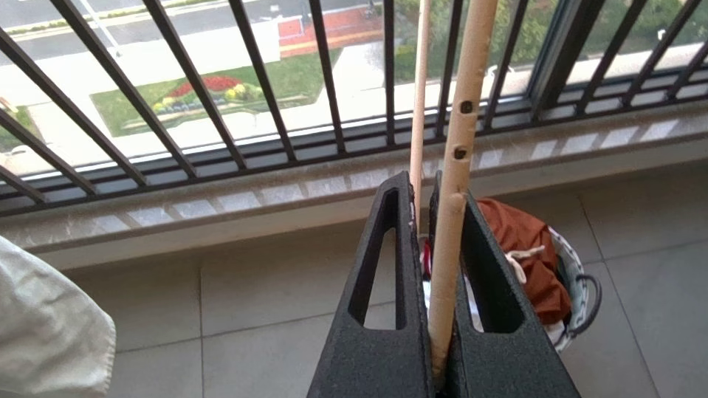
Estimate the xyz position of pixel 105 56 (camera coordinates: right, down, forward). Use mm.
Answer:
(-426, -244, 845)

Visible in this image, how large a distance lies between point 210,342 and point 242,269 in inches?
8.94

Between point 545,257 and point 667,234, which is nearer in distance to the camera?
point 545,257

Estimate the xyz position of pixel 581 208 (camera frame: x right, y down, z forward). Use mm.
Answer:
(701, 30, 1448)

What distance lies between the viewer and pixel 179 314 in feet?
4.654

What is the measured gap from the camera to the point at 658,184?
4.796ft

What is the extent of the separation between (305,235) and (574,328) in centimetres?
80.9

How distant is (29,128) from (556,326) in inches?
46.07

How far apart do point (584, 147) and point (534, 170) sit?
148mm

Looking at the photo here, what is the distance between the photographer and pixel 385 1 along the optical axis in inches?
33.23

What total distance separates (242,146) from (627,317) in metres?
1.165

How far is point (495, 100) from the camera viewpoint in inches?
44.69

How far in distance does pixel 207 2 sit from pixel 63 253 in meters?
0.887

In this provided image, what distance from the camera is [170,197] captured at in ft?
4.171

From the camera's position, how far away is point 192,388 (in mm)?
1334

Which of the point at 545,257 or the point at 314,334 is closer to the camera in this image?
the point at 545,257

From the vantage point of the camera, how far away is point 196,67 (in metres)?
0.941

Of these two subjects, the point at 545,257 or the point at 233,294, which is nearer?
the point at 545,257

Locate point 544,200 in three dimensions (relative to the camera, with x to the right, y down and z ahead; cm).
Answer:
(59.1, 0.5, 146.6)

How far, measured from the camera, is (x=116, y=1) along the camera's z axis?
779 mm

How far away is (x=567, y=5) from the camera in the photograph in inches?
37.78
